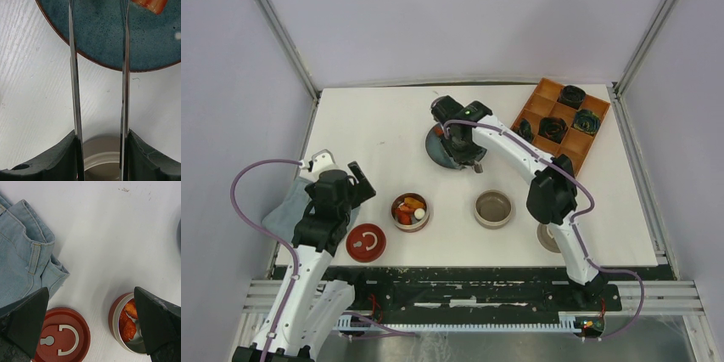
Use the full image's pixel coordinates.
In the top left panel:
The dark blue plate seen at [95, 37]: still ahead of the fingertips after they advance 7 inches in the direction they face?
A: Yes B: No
B: No
